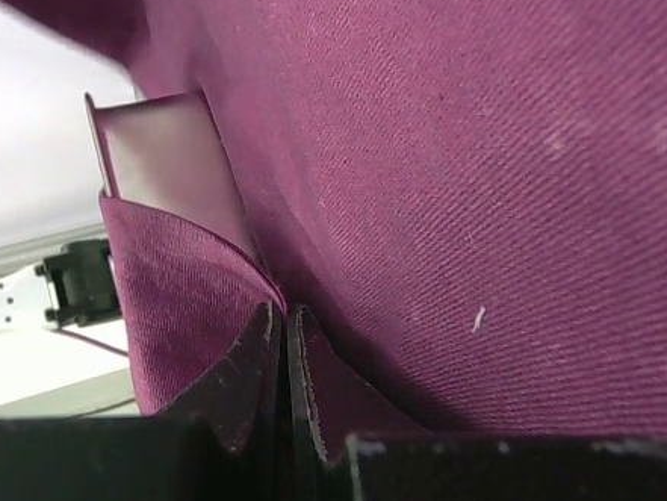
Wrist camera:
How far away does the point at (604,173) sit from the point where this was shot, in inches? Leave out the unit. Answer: 2.6
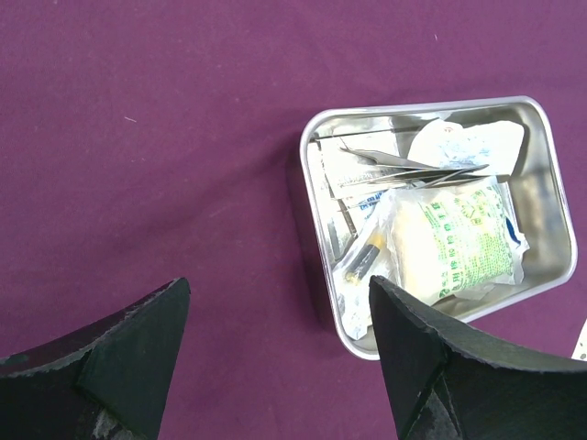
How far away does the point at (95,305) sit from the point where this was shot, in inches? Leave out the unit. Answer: 8.0
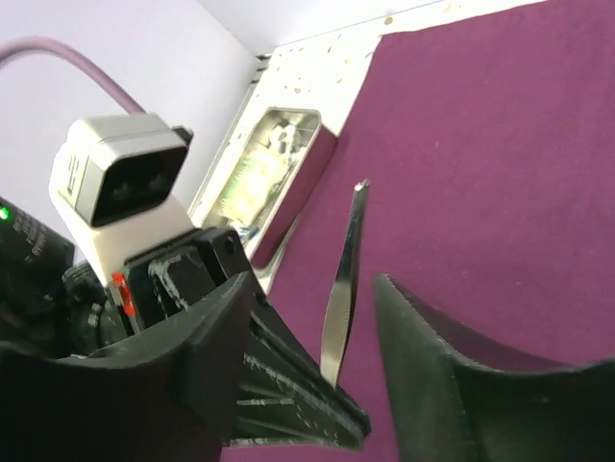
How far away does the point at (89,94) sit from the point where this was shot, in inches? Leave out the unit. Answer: 24.4
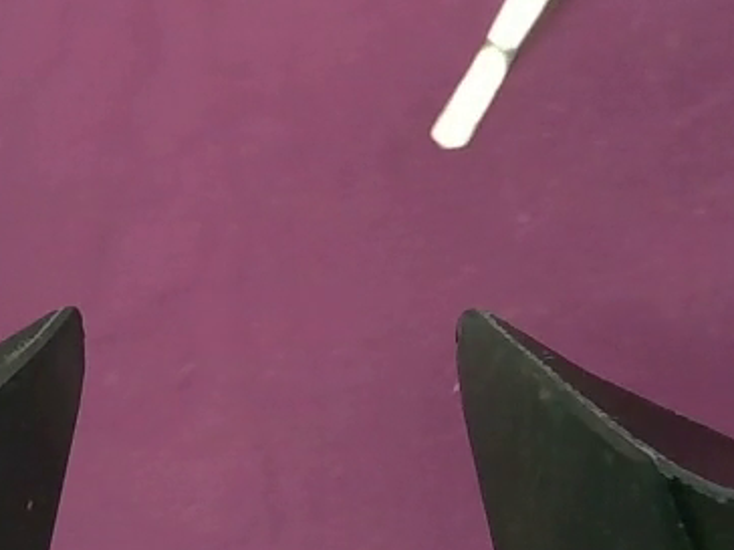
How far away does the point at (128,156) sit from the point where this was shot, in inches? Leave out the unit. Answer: 13.7
